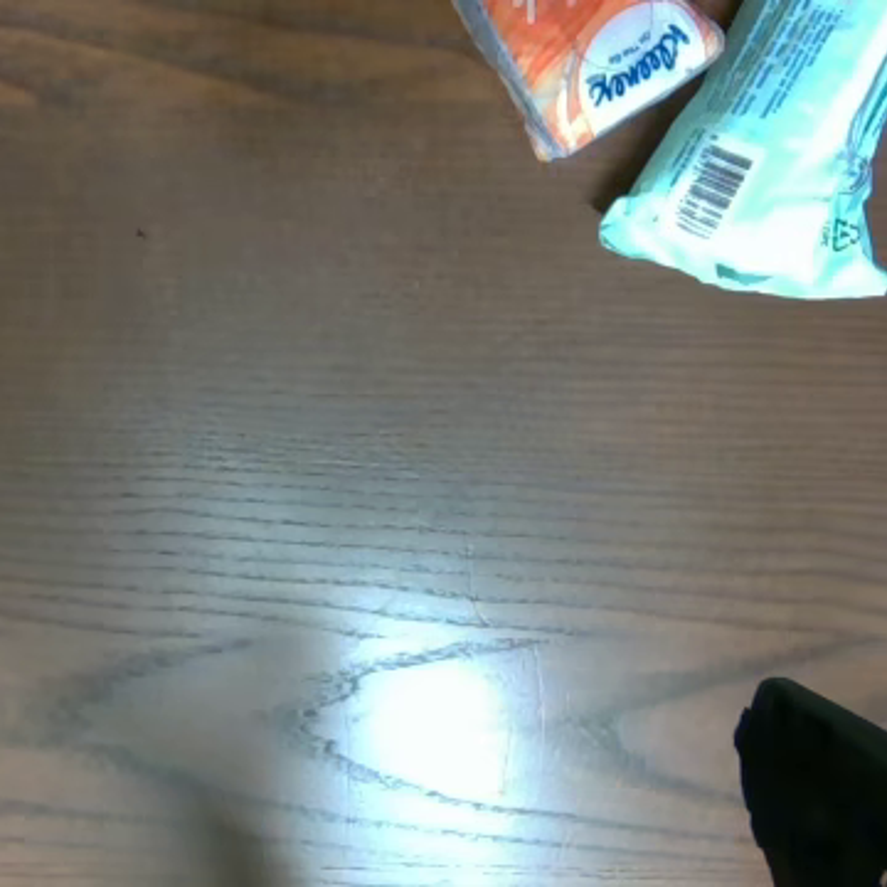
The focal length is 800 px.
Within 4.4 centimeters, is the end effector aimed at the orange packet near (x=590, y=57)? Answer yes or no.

No

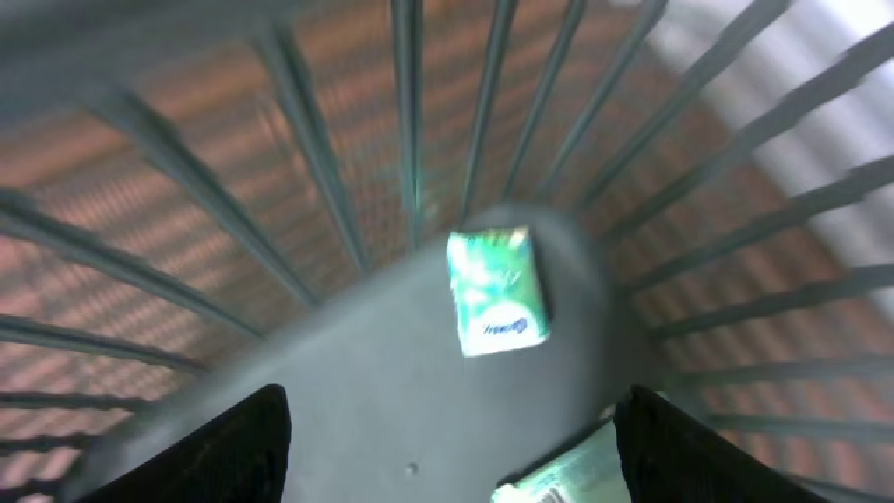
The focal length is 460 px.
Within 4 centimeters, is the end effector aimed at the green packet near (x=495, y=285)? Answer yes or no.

No

